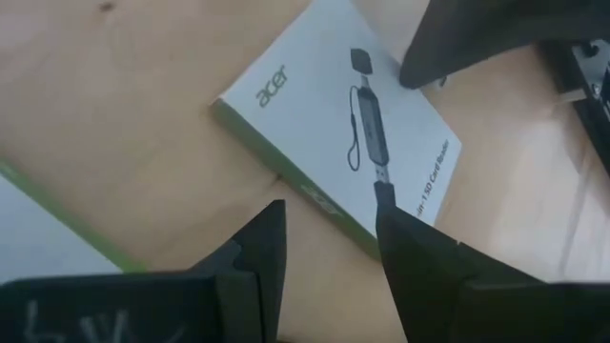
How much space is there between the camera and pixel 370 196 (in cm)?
13.7

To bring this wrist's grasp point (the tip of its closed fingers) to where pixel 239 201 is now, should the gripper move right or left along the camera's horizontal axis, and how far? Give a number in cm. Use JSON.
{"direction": "left", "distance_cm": 3.6}

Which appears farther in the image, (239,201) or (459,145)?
(459,145)

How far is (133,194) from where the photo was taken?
0.10m

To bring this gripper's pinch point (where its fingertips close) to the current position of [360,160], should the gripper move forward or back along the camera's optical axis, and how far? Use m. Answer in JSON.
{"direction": "forward", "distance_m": 0.028}

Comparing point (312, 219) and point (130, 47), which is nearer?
point (130, 47)

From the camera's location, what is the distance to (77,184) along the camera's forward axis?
0.10 metres

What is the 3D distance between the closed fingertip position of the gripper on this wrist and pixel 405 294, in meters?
0.03

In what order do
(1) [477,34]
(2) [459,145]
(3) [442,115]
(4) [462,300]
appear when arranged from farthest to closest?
(3) [442,115] > (2) [459,145] > (1) [477,34] > (4) [462,300]

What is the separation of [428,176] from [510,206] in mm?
119

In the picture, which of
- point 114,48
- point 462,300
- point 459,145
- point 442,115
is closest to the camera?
point 462,300

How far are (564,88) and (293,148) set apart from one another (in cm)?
32.5

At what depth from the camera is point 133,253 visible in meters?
0.10

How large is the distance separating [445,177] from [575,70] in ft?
0.77

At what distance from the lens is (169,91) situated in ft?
0.37

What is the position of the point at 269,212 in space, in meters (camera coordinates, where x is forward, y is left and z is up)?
(0.094, 0.011, -0.012)

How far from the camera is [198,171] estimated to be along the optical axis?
11.5cm

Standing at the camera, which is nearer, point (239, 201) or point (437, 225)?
point (239, 201)

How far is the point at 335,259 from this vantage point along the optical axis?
0.14 meters

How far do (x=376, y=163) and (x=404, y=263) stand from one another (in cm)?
6.4

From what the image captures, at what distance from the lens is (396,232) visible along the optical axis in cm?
8.9

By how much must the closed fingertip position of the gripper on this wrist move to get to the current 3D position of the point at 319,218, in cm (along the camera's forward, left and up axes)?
(3.2, 0.4, -0.2)

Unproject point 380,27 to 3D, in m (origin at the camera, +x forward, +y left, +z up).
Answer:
(0.176, -0.044, 0.083)

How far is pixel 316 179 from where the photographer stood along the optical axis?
0.407 feet

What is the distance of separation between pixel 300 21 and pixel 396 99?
60 millimetres

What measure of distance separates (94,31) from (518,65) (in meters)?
0.30

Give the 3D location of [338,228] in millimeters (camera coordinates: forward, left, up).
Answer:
(146, -16, -26)
